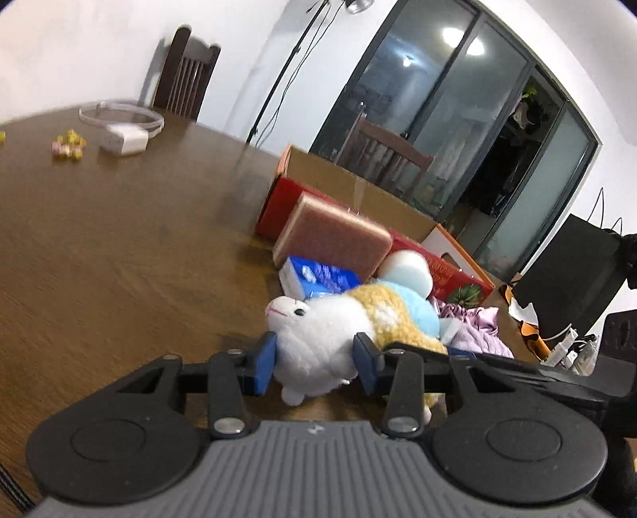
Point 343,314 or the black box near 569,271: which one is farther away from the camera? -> the black box near 569,271
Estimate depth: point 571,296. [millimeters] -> 528 mm
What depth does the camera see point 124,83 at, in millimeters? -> 514 mm
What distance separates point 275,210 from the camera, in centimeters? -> 29.6 cm
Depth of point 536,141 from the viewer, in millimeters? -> 2421 mm
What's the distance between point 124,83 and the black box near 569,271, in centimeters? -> 122.1 cm
